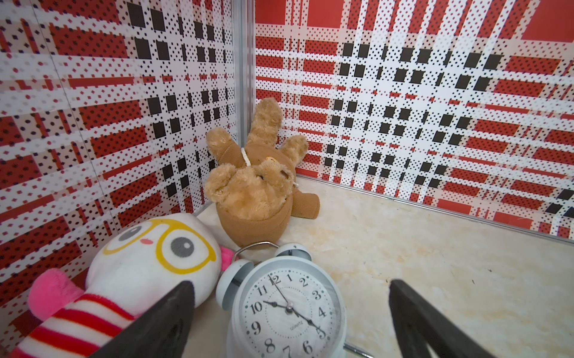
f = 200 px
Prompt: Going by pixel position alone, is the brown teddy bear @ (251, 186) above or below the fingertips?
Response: above

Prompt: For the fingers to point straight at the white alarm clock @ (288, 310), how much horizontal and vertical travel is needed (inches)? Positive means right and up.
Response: [0.0, -3.8]

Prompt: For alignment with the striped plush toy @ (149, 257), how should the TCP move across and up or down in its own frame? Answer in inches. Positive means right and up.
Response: [-5.1, -2.2]

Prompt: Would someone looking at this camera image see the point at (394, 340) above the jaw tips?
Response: no

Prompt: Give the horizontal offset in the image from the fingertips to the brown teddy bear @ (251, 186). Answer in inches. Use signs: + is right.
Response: -2.0

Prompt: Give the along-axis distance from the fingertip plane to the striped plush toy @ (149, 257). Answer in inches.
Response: 2.8

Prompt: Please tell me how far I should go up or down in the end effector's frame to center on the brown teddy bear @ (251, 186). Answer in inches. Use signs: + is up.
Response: -1.6

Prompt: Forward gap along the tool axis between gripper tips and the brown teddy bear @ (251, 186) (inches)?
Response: 6.5

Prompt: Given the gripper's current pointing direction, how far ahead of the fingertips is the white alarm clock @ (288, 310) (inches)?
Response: 2.0

